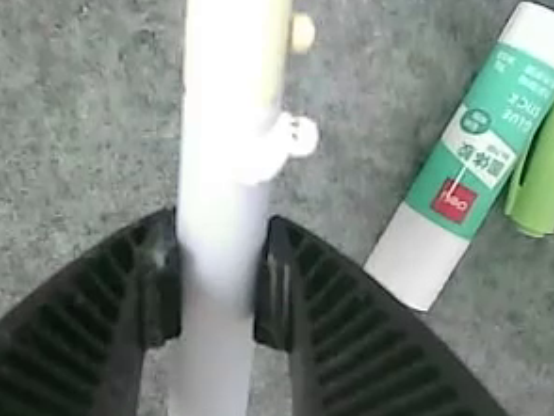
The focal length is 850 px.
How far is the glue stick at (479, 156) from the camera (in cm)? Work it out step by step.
Physical size ≈ 1.9 cm
Endpoints: (441, 134), (509, 174)
Size in pixels = √((509 − 441)² + (174 − 134)²) = 79 px
Distance = focal length × physical size / size in pixels = 850 × 1.9 / 79 = 20.4 cm
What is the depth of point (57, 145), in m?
0.216
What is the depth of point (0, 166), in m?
0.215
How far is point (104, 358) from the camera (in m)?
0.102
